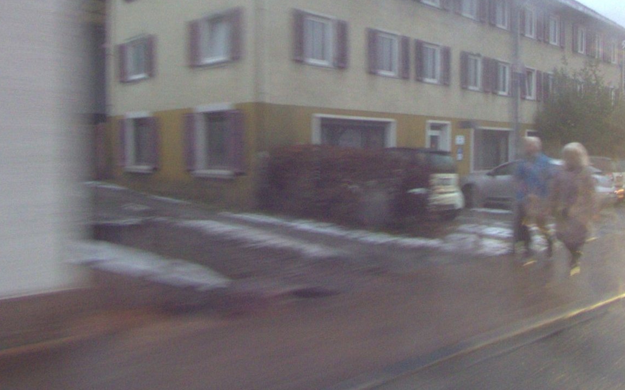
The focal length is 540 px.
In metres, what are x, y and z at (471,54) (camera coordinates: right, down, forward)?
(5.56, -4.75, 18.65)

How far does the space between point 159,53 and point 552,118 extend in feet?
51.6

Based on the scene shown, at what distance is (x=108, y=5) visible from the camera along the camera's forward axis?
165 inches

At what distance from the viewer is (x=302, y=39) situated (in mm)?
13056

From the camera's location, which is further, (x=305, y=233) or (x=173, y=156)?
(x=173, y=156)

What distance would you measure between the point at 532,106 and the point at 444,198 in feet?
42.3

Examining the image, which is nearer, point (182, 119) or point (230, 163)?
point (230, 163)

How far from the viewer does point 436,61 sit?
17.3m

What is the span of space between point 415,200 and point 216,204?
17.4 ft

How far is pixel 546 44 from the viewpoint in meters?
22.3

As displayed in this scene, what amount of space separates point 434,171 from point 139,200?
749 centimetres

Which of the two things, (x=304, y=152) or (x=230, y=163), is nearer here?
(x=304, y=152)

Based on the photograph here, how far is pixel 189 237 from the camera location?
30.5ft

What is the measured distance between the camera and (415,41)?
53.3 ft

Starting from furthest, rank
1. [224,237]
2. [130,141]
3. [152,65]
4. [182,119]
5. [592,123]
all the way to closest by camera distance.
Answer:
[592,123]
[130,141]
[152,65]
[182,119]
[224,237]

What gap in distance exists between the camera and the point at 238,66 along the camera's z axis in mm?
12591

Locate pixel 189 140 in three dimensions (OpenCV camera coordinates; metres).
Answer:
(-3.26, -1.39, 14.22)

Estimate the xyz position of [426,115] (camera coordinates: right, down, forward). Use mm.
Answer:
(3546, -2401, 16756)

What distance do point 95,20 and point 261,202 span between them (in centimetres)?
850

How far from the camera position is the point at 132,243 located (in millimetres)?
7292

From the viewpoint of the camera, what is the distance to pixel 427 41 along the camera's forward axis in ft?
55.1

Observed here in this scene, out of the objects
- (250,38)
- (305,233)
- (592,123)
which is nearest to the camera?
(305,233)

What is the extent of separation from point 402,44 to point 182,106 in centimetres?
663
